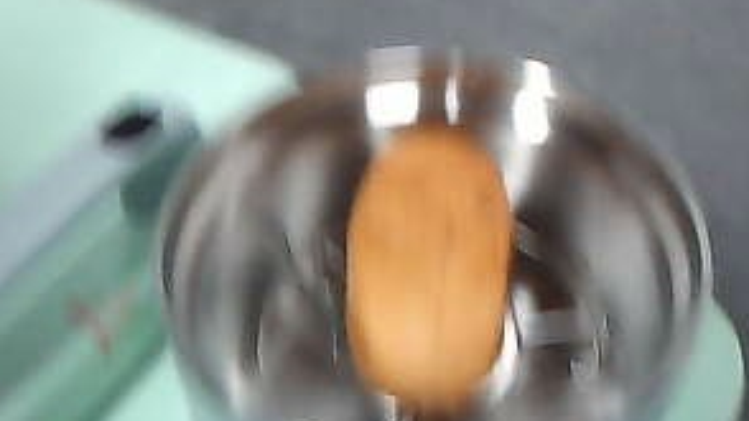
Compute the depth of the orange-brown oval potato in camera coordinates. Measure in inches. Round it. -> roughly 13 inches
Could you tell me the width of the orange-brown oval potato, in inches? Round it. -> roughly 2 inches
